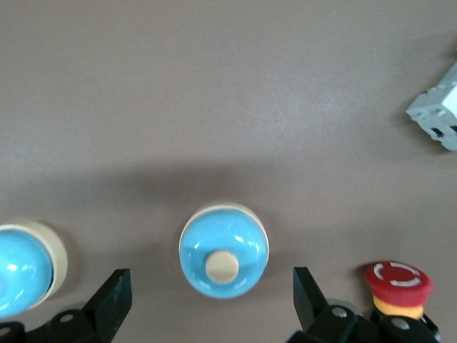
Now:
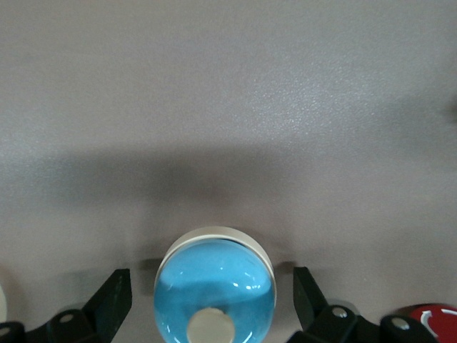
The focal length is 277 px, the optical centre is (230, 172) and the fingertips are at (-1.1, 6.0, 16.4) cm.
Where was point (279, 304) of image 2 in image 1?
[272, 266]
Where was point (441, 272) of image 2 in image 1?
[392, 237]
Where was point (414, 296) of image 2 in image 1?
[371, 256]
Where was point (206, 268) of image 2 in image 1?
[218, 229]
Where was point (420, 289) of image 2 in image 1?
[376, 251]
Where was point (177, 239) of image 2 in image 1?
[194, 213]
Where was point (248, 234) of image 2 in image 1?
[250, 209]
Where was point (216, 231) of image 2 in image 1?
[225, 204]
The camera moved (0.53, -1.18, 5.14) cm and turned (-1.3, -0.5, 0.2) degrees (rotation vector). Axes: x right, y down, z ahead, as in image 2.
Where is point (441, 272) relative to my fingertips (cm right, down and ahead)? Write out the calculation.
Match in image 1: (392, 237)
Lens distortion: small
With the camera's turn undone = (392, 237) rotated by (1.3, 0.5, -0.2) degrees = (395, 230)
Parallax in x = 395 - 441 = -46 px
Pixels from centre = 395 - 230 = 165 px
Depth = (focal length × move right - pixels from centre × move ahead) / parallax = (277 × 0.53 - 165 × 5.14) / (-46) = (146.81 - 848.1) / (-46) = -701.29 / (-46) = 15.2 cm
Right of the camera = (x - centre x) × depth / focal length = (441 - 230) × 15.2 / 277 = 11.6 cm
Down from the camera = (y - centre y) × depth / focal length = (272 - 172) × 15.2 / 277 = 5.5 cm
Offset = (right, down, depth) - fingertips = (11.6, 5.5, 15.2) - (-1.1, 6.0, 16.4) = (12.7, -0.5, -1.2) cm
Between the fingers? no
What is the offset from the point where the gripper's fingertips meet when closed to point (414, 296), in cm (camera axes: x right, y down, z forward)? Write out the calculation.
Match in image 1: (371, 256)
Lens distortion: small
With the camera's turn undone = (371, 256) rotated by (1.3, 0.5, -0.2) degrees = (373, 249)
Parallax in y = 249 - 296 = -47 px
Pixels from centre = 249 - 172 = 77 px
Depth = (focal length × move down - pixels from centre × move ahead) / parallax = (277 × (-1.18) - 77 × 5.14) / (-47) = (-326.86 - 395.78) / (-47) = -722.64 / (-47) = 15.4 cm
Right of the camera ≈ 10.4 cm
Down from the camera ≈ 7.0 cm
Offset = (right, down, depth) - fingertips = (10.4, 7.0, 15.4) - (-1.1, 6.0, 16.4) = (11.5, 1.0, -1.0) cm
Between the fingers? no
